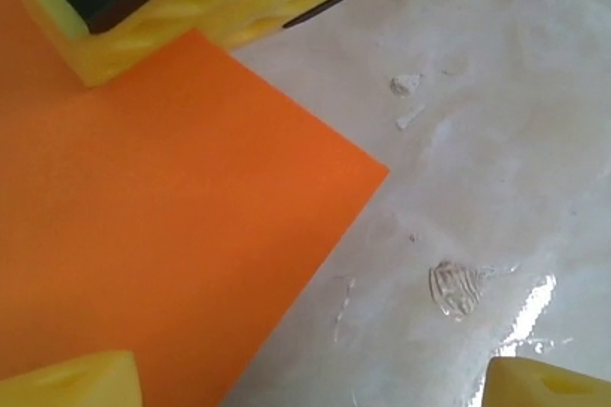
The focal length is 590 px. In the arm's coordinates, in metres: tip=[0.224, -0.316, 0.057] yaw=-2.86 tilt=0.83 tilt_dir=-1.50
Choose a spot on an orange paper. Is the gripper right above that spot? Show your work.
Orange paper: pixel (38, 219)
Going straight down, the gripper lands at: (269, 382)
Gap right in the picture ≈ -0.056 m
Gap up in the picture ≈ 0.035 m
Picture right, in the arm's axes = (cos(yaw), sin(yaw)) = (cos(-2.86), sin(-2.86)) = (-0.961, -0.278)
Picture up, in the arm's axes = (-sin(yaw), cos(yaw)) = (0.278, -0.961)
Move = gap right × picture right + gap up × picture up = -0.056 × (-0.961, -0.278) + 0.035 × (0.278, -0.961) = (0.064, -0.018) m
New position = tip + move = (0.224, -0.316) + (0.064, -0.018) = (0.288, -0.334) m
Length of the move = √(0.064² + (-0.018)²) = 0.066 m
Lined up (within 0.02 m)? 0.066 ≥ 0.02, so no
